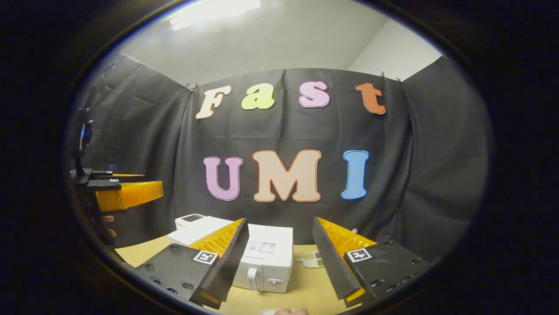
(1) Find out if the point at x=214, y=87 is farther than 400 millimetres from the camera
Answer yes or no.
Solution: yes
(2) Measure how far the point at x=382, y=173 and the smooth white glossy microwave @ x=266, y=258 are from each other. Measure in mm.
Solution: I get 800 millimetres.
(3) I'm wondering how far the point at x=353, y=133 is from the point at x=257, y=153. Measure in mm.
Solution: My estimate is 574 millimetres.
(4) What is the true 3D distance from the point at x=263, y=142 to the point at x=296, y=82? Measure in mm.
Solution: The distance is about 501 millimetres.
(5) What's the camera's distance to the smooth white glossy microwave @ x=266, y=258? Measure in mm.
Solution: That's 314 millimetres.
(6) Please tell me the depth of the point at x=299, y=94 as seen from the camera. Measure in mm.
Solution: Roughly 782 millimetres.
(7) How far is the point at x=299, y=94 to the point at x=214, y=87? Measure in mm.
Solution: About 617 millimetres.
